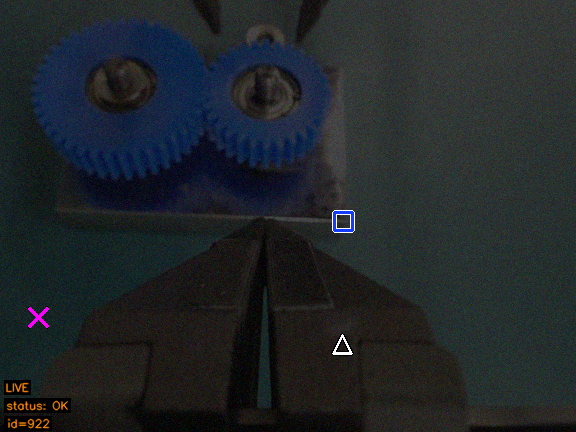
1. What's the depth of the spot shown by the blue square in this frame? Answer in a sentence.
I'd say 290 millimetres.
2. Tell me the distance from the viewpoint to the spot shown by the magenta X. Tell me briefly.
Estimated at 285 millimetres.
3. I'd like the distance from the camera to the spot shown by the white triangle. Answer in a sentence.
It's 76 millimetres away.
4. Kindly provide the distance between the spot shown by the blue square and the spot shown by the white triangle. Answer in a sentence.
It's about 216 millimetres.
